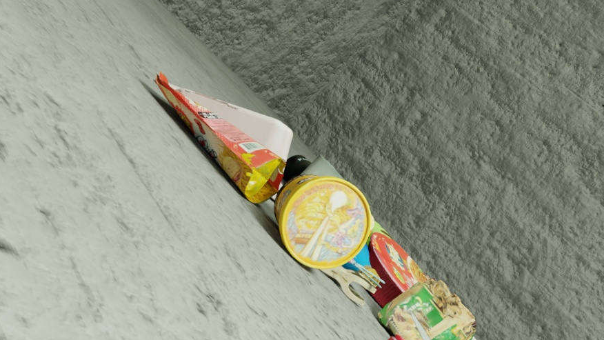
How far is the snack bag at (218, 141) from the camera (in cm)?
88.1
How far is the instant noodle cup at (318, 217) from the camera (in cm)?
84.5
